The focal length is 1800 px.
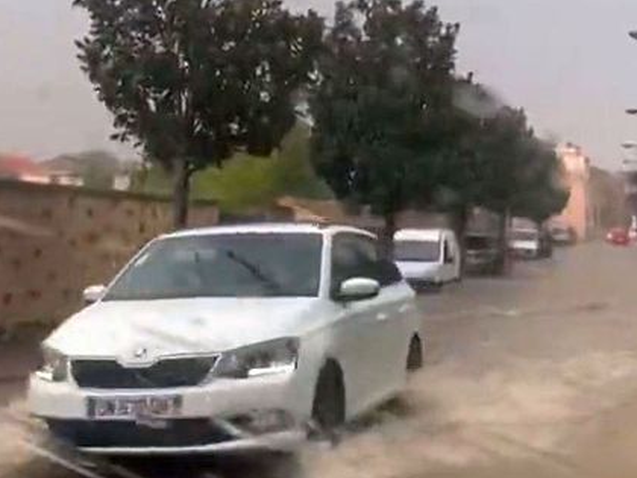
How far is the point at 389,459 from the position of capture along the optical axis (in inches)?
414

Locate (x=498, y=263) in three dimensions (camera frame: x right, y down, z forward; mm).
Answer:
(4734, 639, 47323)

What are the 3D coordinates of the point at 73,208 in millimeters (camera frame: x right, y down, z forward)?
(-3024, -374, 22282)

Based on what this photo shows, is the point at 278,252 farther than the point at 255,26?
No

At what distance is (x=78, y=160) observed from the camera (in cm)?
2440

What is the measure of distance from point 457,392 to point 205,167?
31.0 ft

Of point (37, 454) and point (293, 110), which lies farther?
point (293, 110)

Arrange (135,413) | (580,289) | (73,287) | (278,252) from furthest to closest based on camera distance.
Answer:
(580,289), (73,287), (278,252), (135,413)

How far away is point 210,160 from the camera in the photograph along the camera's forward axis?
23.0 meters

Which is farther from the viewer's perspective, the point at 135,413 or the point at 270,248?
the point at 270,248

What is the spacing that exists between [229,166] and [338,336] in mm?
17112

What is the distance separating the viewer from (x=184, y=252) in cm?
1153

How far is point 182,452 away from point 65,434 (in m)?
0.71

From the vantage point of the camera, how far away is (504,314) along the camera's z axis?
2688 cm

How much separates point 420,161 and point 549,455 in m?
29.3

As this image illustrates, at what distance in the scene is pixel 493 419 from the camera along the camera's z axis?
12822 mm

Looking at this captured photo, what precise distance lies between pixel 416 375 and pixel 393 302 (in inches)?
73.9

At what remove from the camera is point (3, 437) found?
11468 mm

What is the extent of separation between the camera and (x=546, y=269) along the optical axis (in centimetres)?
5073

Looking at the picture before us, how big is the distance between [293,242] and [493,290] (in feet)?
83.9

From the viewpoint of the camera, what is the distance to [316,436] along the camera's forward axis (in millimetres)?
10065

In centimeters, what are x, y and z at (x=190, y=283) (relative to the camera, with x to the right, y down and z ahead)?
(-79, 27, 1108)

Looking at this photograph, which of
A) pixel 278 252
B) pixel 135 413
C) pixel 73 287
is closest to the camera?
pixel 135 413
